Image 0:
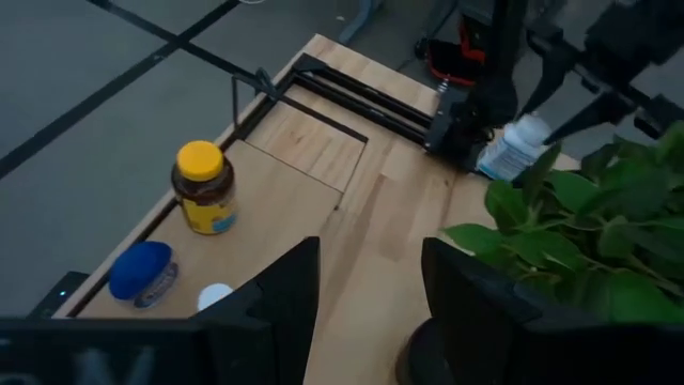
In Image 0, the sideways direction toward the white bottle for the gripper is right.
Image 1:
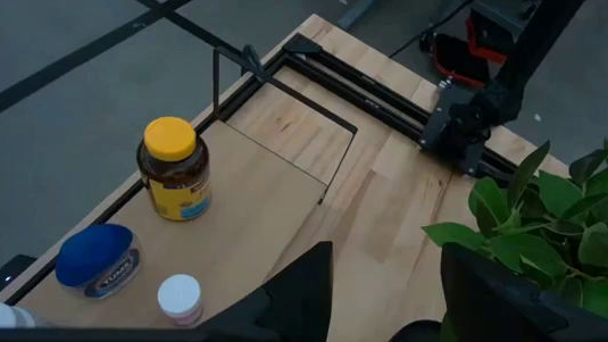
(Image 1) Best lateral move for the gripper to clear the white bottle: right.
